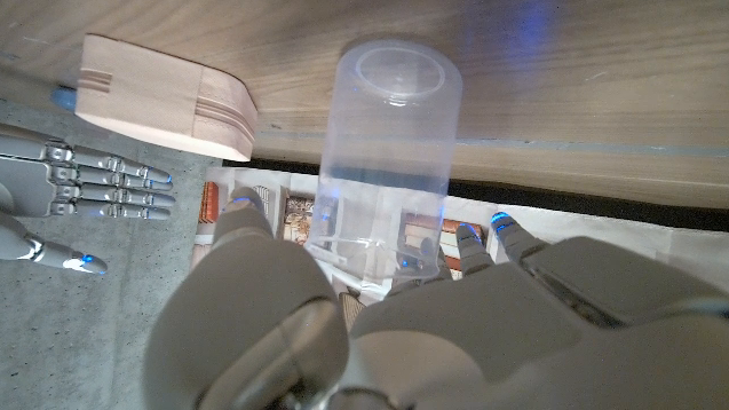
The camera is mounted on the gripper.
Quick one: depth of the spot at pixel (625, 195), in m? Just the number.
=> 0.333
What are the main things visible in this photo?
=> Clear plastic cup, pale pink object, robot hands, wooden surface, printed paper or fabric
The spot at pixel (594, 101) and the point near (169, 99): which is further from the camera?
=> point near (169, 99)
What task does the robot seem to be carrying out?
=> A robot hand seems to be grasping or handling a clear plastic cup.
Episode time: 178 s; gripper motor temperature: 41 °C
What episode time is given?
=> The episode time given is 178 s.
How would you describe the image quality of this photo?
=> The image is somewhat soft and grainy, but the main objects are still easy to make out.
